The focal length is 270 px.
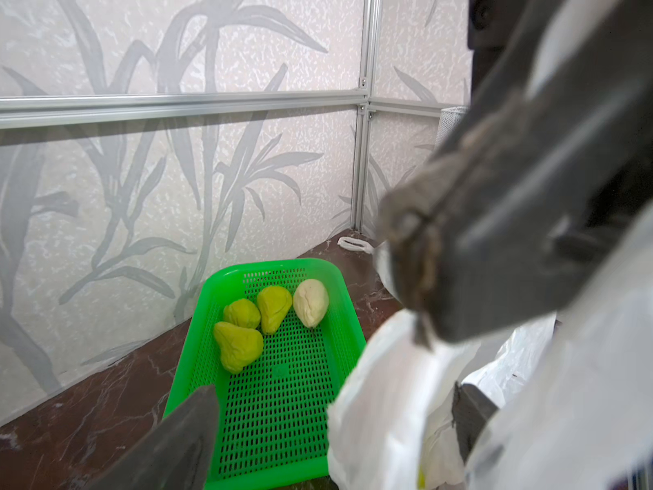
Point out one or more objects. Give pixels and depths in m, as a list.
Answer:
- green basket [285, 408]: 0.437 m

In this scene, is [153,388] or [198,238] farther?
[198,238]

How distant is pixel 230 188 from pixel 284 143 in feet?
0.559

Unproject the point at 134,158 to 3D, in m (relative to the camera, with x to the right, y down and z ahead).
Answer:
(-0.314, -0.133, 0.459)

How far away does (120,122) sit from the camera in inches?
16.97

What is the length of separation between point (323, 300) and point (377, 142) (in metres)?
0.514

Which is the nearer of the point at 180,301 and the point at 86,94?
the point at 86,94

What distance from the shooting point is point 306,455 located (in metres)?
0.380

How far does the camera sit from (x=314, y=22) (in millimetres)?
616

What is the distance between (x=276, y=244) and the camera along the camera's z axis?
756mm

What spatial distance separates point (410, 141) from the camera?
0.769 m

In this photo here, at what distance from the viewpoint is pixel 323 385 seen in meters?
0.465

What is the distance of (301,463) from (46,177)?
482 mm

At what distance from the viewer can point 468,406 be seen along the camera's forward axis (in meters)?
0.084

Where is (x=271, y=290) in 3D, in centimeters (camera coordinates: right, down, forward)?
(-10.9, 8.5, 55.2)

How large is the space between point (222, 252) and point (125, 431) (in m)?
0.336

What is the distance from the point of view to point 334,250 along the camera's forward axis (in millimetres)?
823

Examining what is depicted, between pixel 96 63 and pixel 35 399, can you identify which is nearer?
pixel 96 63
